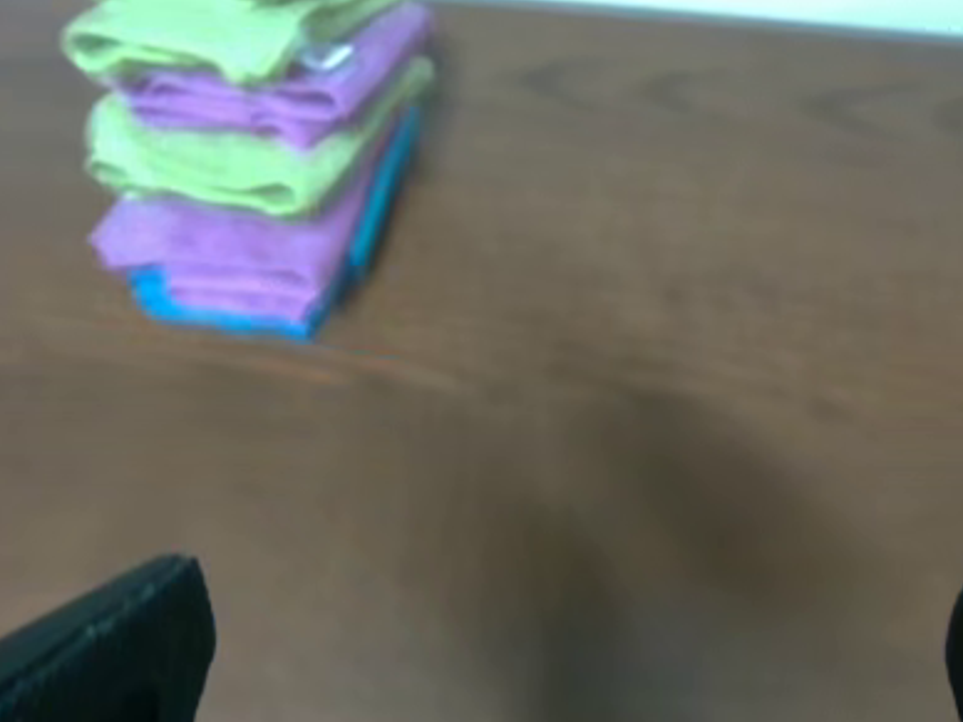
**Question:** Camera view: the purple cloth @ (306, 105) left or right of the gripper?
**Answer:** Looks like left.

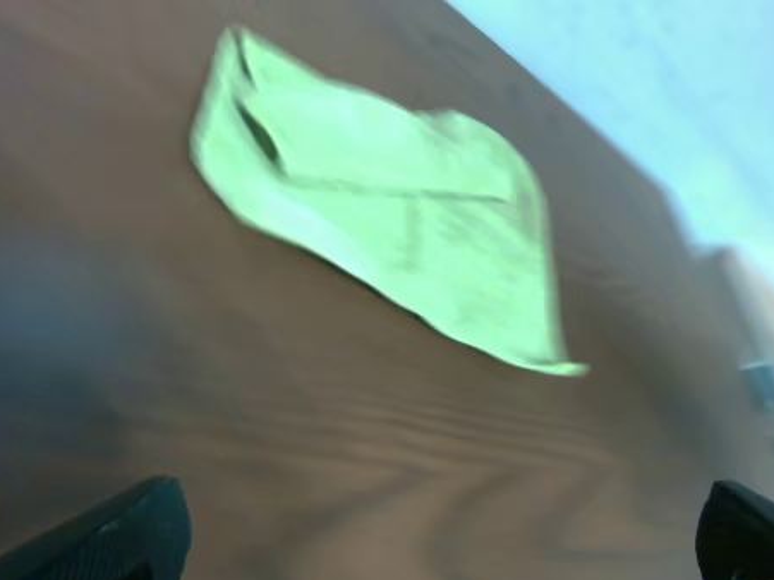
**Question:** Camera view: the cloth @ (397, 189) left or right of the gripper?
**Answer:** Looks like left.

